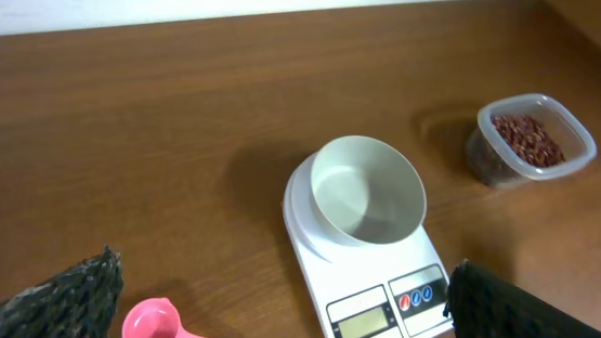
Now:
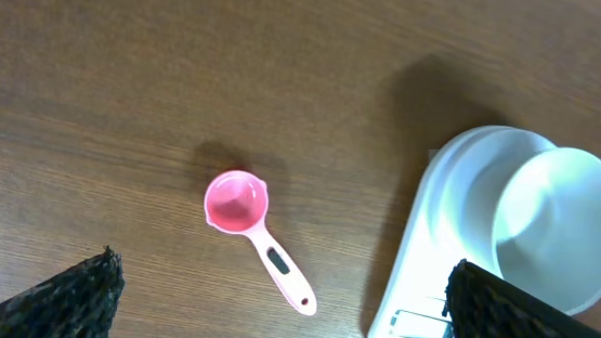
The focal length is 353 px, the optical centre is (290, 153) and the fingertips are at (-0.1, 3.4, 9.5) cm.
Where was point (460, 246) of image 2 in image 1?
[343, 250]
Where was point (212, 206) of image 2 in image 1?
out of view
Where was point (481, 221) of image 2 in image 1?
[325, 223]
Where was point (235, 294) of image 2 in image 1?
out of view
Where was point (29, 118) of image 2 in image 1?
out of view
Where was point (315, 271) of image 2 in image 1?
out of view
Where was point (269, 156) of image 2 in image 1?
[165, 282]
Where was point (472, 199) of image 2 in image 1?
[314, 213]
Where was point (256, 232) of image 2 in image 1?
out of view
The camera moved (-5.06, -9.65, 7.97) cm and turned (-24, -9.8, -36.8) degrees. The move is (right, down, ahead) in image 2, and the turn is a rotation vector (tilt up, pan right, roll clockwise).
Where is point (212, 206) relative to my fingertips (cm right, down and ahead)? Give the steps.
Match in image 1: out of view, so can't triangulate
Estimated depth ≈ 26.1 cm
Right of the camera = (x - centre x) × depth / focal length = (212 - 290) × 26.1 / 353 = -5.8 cm
Down from the camera = (y - centre y) × depth / focal length = (206 - 153) × 26.1 / 353 = 3.9 cm
Offset = (right, down, depth) - fingertips = (-5.8, 3.9, 26.1) - (-0.1, 3.4, 9.5) = (-5.7, 0.5, 16.6) cm
If I closed now, would that point be between the fingertips? no
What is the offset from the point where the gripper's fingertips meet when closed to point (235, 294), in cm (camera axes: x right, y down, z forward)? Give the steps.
Match in image 1: out of view, so can't triangulate
Estimated depth ≈ 27.9 cm
Right of the camera = (x - centre x) × depth / focal length = (235 - 290) × 27.9 / 353 = -4.3 cm
Down from the camera = (y - centre y) × depth / focal length = (294 - 153) × 27.9 / 353 = 11.1 cm
Offset = (right, down, depth) - fingertips = (-4.3, 11.1, 27.9) - (-0.1, 3.4, 9.5) = (-4.2, 7.7, 18.4) cm
If I closed now, would that point be between the fingertips? no
